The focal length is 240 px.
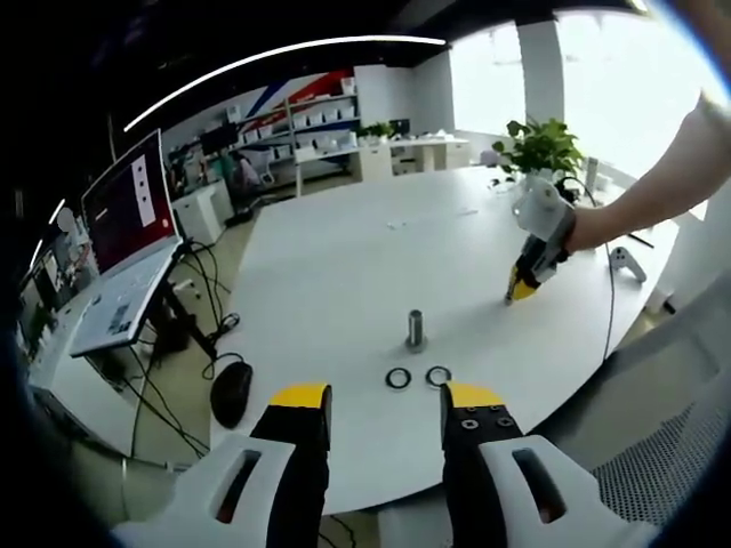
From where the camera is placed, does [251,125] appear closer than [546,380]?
No

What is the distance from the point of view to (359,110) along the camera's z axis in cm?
416.6

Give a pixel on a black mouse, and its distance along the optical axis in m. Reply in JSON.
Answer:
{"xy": [232, 392], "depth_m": 0.268}

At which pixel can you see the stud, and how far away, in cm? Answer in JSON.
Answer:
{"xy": [415, 329], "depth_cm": 31.3}

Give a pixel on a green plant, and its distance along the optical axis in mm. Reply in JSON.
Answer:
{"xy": [537, 146], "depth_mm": 709}

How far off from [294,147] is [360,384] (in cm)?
526.3

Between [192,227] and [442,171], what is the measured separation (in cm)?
314.4

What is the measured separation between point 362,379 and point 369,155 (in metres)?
2.930

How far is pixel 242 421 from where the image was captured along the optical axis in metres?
0.253

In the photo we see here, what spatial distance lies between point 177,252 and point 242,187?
382.9 centimetres

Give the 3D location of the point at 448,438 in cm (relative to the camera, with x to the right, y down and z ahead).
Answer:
(2.4, 5.9, 7.3)

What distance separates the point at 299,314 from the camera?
16.61 inches

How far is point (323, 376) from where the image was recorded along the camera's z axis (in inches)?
12.40

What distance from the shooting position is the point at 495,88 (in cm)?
225.0

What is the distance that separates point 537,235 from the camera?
0.894ft

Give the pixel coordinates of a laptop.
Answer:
(126,257)

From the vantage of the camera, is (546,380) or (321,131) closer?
(546,380)

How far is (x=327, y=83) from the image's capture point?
382.5cm

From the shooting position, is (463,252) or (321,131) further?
(321,131)

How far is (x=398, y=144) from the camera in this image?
9.560 ft

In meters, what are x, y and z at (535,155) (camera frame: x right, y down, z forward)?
(0.606, -0.490, 0.729)
